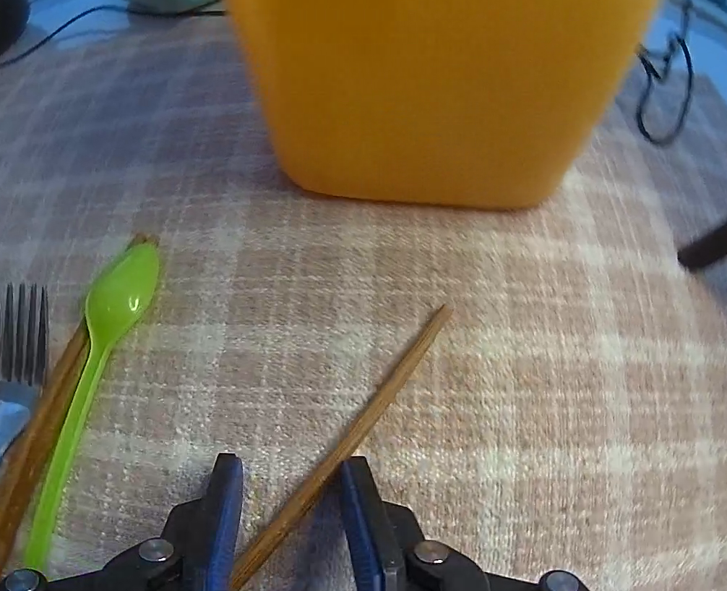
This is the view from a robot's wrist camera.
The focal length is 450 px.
depth of the single wooden chopstick at (374, 404): 5 inches
depth at the orange tub at (423, 28): 4 inches
depth at the point at (405, 203): 7 inches
depth reading for the point at (349, 578): 4 inches
depth of the point at (173, 166): 7 inches
camera depth of the point at (201, 104): 8 inches
farther from lens, the point at (282, 26) or the point at (324, 227): the point at (324, 227)
